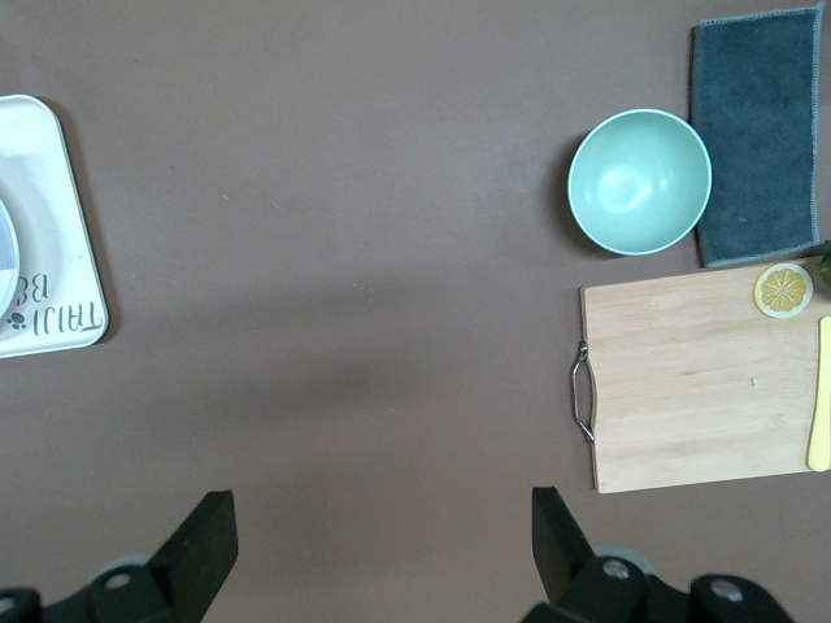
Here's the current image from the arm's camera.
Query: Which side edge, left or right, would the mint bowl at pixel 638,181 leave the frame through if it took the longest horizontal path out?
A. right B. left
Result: B.
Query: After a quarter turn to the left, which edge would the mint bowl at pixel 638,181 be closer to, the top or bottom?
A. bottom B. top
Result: B.
